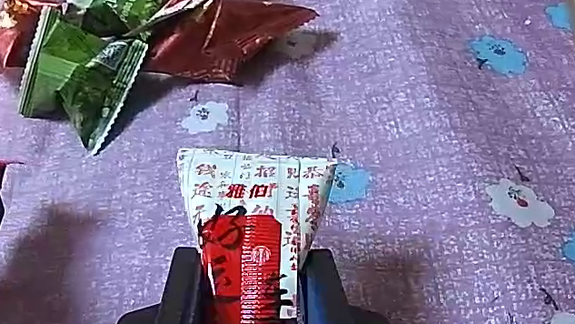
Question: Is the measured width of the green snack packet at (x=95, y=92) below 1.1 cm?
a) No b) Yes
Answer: a

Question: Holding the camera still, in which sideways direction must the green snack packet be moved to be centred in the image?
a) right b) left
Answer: a

